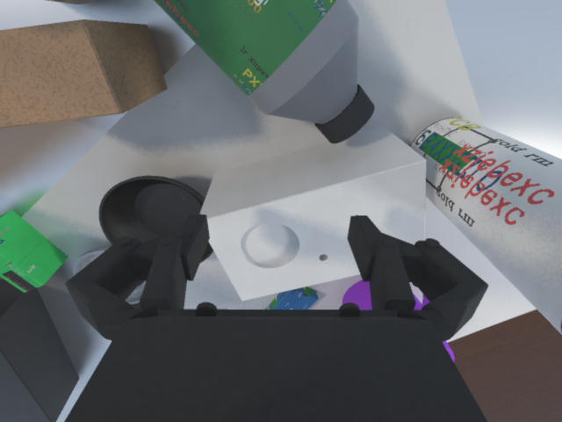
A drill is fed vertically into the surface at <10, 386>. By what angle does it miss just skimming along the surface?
90 deg.
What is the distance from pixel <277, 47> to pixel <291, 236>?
9.6 cm.
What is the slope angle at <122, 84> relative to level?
90 deg.
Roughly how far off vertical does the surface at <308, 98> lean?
52 deg.
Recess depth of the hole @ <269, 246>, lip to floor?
0.3 cm.
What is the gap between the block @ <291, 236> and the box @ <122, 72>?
6.1 cm.
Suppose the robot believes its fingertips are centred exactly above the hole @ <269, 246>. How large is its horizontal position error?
3.5 cm.
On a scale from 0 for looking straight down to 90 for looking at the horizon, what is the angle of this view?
33 deg.
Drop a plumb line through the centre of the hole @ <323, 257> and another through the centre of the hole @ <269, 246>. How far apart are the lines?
3.4 cm.
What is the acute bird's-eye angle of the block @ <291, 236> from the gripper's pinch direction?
16 deg.
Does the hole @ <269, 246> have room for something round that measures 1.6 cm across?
Yes.
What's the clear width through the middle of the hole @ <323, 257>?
0.5 cm.
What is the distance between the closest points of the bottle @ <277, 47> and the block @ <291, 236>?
1.1 cm.
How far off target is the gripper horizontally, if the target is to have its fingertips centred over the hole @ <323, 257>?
5.3 cm.
